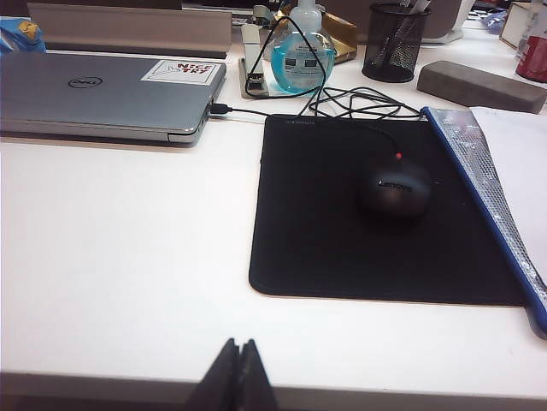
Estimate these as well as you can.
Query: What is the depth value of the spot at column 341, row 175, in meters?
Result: The range from the camera to the spot at column 341, row 175 is 0.381m.
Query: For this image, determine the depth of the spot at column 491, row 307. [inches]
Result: From the viewpoint of this photo, the spot at column 491, row 307 is 10.4in away.
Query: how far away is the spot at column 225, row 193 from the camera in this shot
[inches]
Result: The spot at column 225, row 193 is at a depth of 14.0in.
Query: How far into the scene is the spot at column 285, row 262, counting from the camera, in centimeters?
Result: From the lens, the spot at column 285, row 262 is about 28.5cm away.
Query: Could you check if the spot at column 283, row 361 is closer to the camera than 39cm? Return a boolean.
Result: True
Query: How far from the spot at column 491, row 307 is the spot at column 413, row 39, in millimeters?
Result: Taking depth into account, the spot at column 413, row 39 and the spot at column 491, row 307 are 465mm apart.
